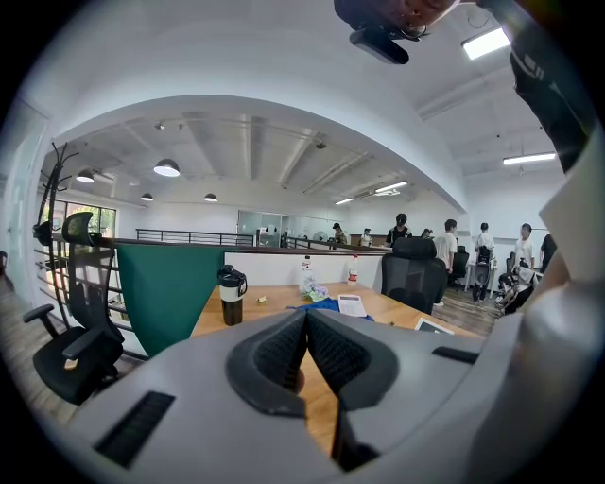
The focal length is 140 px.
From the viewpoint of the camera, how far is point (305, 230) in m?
5.638

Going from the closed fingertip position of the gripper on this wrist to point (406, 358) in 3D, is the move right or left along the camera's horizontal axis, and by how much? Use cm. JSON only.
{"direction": "right", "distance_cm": 3.3}

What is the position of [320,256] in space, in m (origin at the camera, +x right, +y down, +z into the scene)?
(0.127, 0.107, 0.969)

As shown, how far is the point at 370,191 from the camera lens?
4423 millimetres

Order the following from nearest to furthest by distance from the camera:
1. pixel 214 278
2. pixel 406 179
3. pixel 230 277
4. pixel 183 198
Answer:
pixel 230 277 < pixel 214 278 < pixel 406 179 < pixel 183 198

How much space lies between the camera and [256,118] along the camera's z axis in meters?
2.172

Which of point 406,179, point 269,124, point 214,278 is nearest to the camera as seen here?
point 214,278

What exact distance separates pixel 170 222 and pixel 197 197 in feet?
4.946

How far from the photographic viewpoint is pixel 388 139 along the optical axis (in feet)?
4.100

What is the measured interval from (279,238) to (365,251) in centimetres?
487.9

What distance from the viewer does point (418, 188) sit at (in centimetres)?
398.0

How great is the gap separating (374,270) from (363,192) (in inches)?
173.68

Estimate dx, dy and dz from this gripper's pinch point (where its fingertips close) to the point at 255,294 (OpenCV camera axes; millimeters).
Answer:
(-257, 232, 604)

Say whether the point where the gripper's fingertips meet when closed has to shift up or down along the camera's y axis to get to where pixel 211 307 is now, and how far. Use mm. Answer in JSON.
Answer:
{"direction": "down", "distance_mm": 231}

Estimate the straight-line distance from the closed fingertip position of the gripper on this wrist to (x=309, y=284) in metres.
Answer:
0.639

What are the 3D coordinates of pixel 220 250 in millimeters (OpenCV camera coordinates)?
(-480, 52, 771)

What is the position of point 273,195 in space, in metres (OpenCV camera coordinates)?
(-1.150, -1.838, 5.479)

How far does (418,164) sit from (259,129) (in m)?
3.277

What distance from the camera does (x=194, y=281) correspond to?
712mm

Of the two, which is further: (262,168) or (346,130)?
(262,168)

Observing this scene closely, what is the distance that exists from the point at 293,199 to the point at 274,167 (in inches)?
57.69

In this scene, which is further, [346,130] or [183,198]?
[183,198]

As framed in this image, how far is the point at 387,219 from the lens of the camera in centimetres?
474.0

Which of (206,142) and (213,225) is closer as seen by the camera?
(206,142)

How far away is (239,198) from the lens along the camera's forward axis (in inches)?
202.80

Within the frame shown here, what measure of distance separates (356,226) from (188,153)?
254.66 inches

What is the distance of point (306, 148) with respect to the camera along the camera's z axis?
3410 mm
